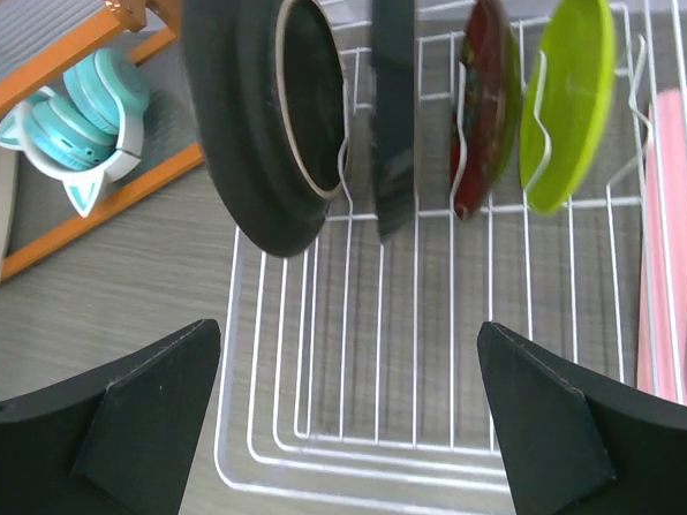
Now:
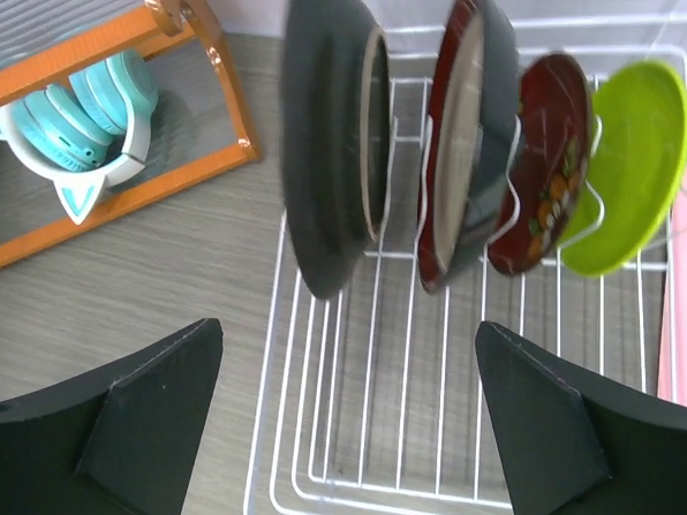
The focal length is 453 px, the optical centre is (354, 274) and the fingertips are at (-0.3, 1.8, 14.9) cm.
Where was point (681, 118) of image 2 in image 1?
[604, 37]
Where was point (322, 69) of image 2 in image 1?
[228, 30]
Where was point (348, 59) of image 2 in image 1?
[260, 21]
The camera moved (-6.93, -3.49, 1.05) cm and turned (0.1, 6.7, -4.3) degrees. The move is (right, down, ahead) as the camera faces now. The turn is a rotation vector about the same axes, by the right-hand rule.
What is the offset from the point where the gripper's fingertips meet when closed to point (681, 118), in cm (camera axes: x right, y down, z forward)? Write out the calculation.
Match in image 1: (604, 37)
Lens distortion: small
Corrected for the turn = (604, 37) rotated by (-0.1, -6.7, 4.3) degrees = (554, 68)
Parallax in x = 554 − 681 = -127 px
Pixels from centre = 554 − 354 = 200 px
Depth = (focal length × move right − pixels from centre × move ahead) / parallax = (453 × (-6.93) − 200 × 1.05) / (-127) = (-3139.29 − 210) / (-127) = -3349.29 / (-127) = 26.4 cm
Right of the camera ≈ 19.4 cm
Down from the camera ≈ -9.3 cm
Offset = (right, down, depth) − fingertips = (19.4, -9.3, 26.4) − (-0.3, 1.8, 14.9) = (19.7, -11.1, 11.5) cm
Is that point where the fingertips would close? no
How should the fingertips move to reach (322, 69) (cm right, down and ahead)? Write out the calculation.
Match in image 1: (228, 30)
Lens distortion: small
Corrected for the turn = (228, 30) rotated by (-0.1, -6.7, 4.3) degrees = (189, 11)
Parallax in x = 189 − 322 = -133 px
Pixels from centre = 189 − 354 = -165 px
Depth = (focal length × move right − pixels from centre × move ahead) / parallax = (453 × (-6.93) − (-165) × 1.05) / (-133) = (-3139.29 − (-173.25)) / (-133) = -2966.04 / (-133) = 22.3 cm
Right of the camera = (x − centre x) × depth / focal length = (322 − 354) × 22.3 / 453 = -1.6 cm
Down from the camera = (y − centre y) × depth / focal length = (69 − 274) × 22.3 / 453 = -10.1 cm
Offset = (right, down, depth) − fingertips = (-1.6, -10.1, 22.3) − (-0.3, 1.8, 14.9) = (-1.3, -11.9, 7.4) cm
Is that point where the fingertips would close? no
